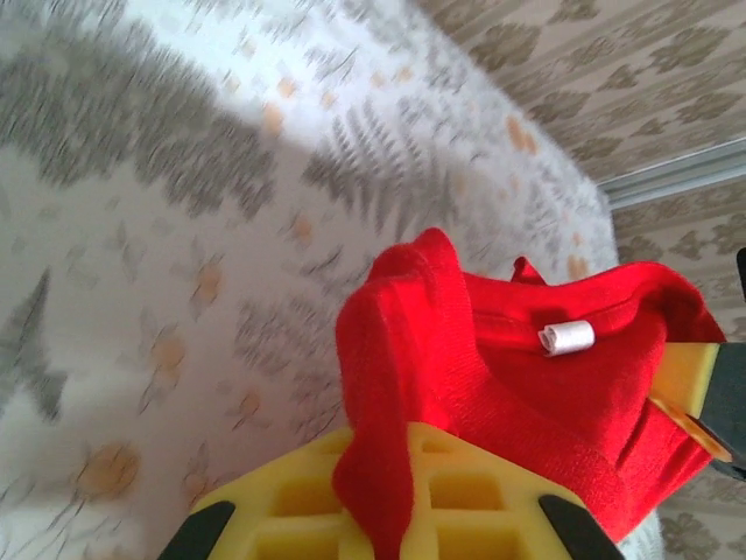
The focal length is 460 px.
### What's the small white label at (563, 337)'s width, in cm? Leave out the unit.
1.1

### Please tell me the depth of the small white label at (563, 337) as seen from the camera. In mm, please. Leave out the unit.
163

